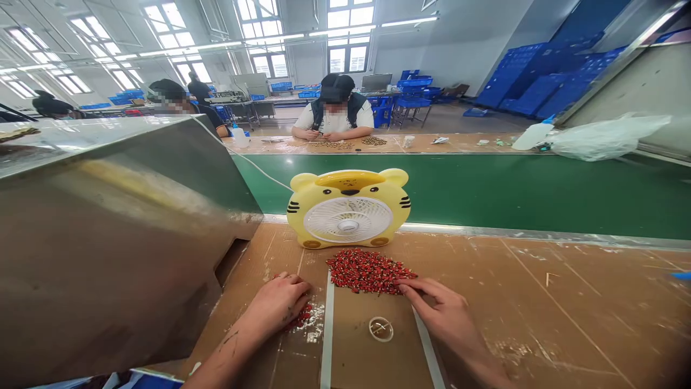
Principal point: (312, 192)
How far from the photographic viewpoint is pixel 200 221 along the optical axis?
308 mm

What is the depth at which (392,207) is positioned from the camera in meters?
0.326

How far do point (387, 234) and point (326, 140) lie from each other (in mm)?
953

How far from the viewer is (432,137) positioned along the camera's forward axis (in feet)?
3.615

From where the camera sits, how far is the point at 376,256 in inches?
16.50

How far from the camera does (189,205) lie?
0.927 feet

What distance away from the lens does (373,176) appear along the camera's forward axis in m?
0.280

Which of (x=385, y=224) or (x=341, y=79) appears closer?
(x=385, y=224)

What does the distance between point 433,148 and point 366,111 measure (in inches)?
22.20

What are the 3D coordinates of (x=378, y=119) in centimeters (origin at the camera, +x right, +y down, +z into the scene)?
(142.6, -209.6, 363.2)

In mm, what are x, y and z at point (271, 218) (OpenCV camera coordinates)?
(-140, 113, 575)

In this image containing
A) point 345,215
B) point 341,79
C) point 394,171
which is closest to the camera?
point 394,171

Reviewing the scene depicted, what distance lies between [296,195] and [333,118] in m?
1.247

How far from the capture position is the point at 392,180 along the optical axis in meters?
0.288

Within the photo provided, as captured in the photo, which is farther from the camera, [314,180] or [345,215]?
[345,215]

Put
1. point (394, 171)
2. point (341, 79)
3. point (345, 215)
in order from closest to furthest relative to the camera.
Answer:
point (394, 171) < point (345, 215) < point (341, 79)

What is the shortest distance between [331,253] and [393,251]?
16.1 cm

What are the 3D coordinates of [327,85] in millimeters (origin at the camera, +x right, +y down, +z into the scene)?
(87, -820, 972)

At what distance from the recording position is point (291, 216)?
0.347 metres

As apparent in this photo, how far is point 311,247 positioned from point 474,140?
4.278 ft

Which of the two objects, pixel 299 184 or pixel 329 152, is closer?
pixel 299 184

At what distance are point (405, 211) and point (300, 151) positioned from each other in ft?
2.814

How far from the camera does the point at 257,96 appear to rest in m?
3.721
